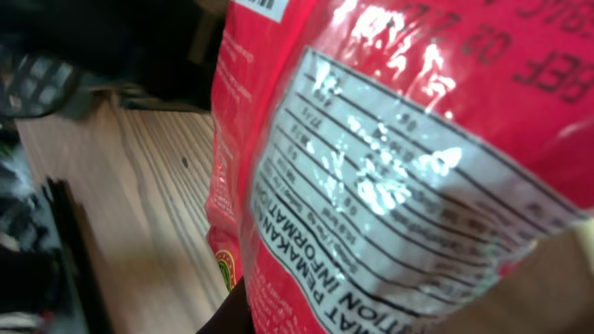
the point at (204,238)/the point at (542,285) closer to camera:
The point at (542,285)
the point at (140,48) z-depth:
0.123 metres
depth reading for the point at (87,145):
0.410 metres
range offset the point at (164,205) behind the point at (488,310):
0.143 metres
